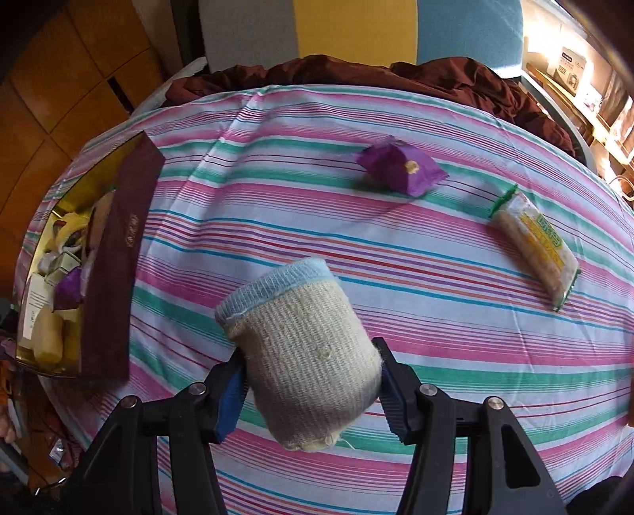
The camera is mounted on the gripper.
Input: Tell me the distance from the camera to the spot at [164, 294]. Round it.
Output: approx. 0.18 m
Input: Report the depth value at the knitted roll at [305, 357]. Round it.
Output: approx. 0.08 m
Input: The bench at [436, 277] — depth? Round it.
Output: approx. 0.15 m
